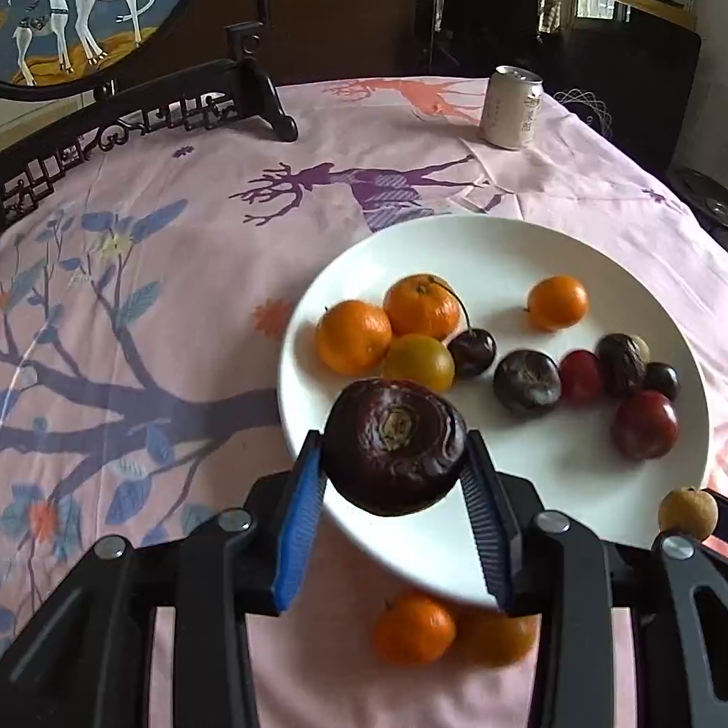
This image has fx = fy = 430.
> Edge to edge, how wide is the smooth orange fruit @ (354, 331)? Give it in millimeters.
It measures about 38 millimeters.
> is the wrinkled dark purple round fruit @ (393, 441) thinner than 20 millimeters across
Yes or no?
no
> Where along the depth axis is the wrinkled dark purple round fruit @ (393, 441), counting from the camera? Give it in millimeters.
Around 110 millimeters.
> Which lies at the greater depth: the smooth orange fruit @ (354, 331) or the white plate?
I'd go with the white plate.
> Please give distance of the wrinkled dark purple round fruit @ (393, 441) from the can @ (513, 98). Give it in millimeters.
It's about 428 millimeters.
> Depth estimate for the can, please. Give it in millimeters.
The depth is 404 millimeters.
